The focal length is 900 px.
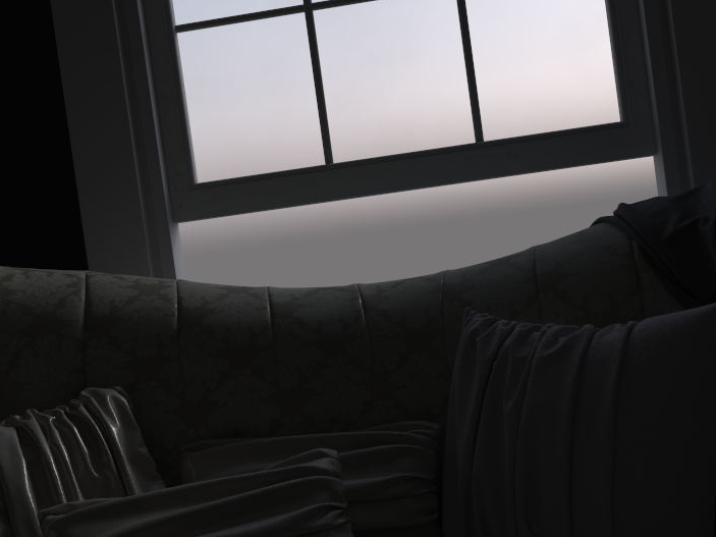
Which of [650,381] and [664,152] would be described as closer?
[650,381]

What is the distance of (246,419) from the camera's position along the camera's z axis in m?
1.92

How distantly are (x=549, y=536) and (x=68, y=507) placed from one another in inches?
32.4

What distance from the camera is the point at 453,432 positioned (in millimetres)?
1772

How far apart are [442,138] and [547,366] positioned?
42.6 inches

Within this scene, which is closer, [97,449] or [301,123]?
[97,449]

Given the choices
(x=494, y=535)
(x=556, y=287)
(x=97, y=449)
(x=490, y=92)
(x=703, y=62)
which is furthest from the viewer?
(x=490, y=92)

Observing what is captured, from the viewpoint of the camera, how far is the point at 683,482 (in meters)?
1.47

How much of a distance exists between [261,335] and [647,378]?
0.83m

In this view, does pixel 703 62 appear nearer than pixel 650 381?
No

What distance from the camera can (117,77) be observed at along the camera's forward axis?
2.50 metres

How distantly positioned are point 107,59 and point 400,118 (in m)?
0.84

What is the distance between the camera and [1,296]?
1.96 meters

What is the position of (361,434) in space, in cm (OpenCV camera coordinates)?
(1, 33, 180)

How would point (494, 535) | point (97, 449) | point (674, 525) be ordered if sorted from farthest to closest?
1. point (97, 449)
2. point (494, 535)
3. point (674, 525)

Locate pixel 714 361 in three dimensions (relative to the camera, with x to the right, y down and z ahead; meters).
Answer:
(0.59, 0.15, 1.52)

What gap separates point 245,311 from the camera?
2.02m

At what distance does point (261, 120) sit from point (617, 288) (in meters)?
1.18

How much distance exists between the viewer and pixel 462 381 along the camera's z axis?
175cm

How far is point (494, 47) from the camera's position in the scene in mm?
2521

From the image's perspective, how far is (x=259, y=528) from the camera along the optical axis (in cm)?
149

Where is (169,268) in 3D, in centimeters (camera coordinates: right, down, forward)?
(-53, 0, 254)

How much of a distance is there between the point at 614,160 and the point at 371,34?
30.0 inches
